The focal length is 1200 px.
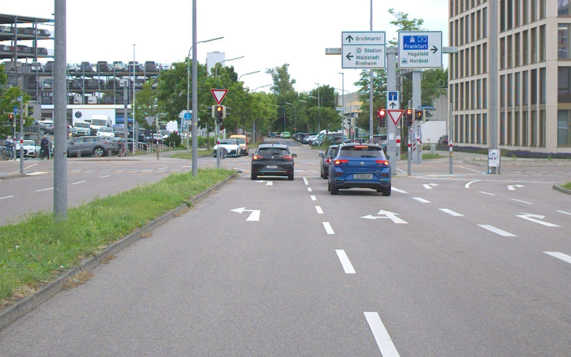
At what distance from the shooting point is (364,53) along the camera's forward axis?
5645 centimetres

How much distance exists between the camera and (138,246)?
16.7m

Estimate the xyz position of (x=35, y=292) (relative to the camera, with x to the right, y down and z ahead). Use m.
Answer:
(-2.23, 1.01, 10.73)

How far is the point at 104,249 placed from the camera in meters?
14.3

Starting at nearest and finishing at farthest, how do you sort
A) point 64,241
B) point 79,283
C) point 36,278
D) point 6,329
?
point 6,329, point 36,278, point 79,283, point 64,241

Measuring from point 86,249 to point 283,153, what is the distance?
3375 cm

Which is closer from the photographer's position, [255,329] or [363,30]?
[255,329]

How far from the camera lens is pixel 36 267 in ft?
41.0

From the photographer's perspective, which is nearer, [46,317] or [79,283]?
[46,317]

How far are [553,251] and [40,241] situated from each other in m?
7.17

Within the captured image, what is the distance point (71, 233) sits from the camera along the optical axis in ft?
49.3

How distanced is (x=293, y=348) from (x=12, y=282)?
2.78m

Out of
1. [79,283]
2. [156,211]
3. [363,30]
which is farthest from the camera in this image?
[363,30]

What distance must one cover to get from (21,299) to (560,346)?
179 inches

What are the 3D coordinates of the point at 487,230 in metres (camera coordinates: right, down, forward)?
(3.57, 0.91, 21.28)

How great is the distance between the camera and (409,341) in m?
9.16

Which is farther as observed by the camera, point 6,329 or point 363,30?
point 363,30

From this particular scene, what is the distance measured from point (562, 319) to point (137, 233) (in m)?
8.38

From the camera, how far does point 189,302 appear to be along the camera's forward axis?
11.3 metres

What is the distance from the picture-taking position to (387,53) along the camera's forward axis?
56.5 m

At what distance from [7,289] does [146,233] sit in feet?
25.4

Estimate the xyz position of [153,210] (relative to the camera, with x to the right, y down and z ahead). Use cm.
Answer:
(-244, 58, 2220)

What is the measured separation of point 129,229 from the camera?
17366 mm
